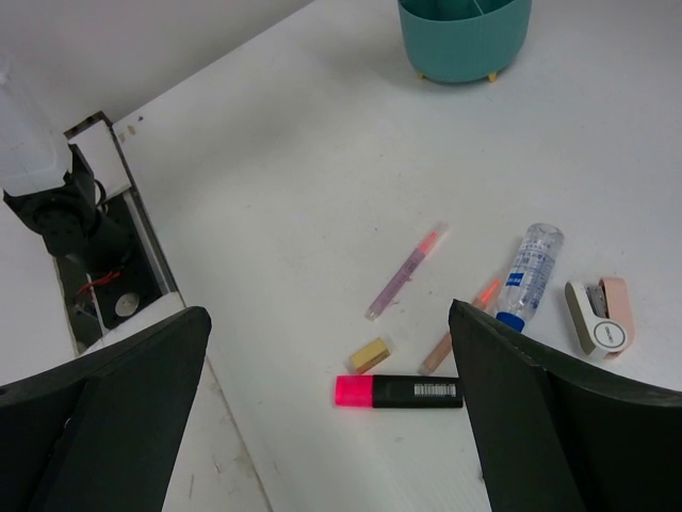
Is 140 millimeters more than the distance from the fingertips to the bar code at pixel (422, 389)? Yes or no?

no

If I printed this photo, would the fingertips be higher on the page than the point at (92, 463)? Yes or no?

Yes.

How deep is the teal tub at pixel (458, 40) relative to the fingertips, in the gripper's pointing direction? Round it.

Roughly 0.39 meters.

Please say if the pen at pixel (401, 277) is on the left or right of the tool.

For the pen at pixel (401, 277), it's right.

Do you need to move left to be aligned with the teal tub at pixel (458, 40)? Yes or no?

no

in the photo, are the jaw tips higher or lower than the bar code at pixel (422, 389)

The jaw tips are higher in the photo.

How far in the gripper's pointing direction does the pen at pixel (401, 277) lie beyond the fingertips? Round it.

It's 0.17 meters.

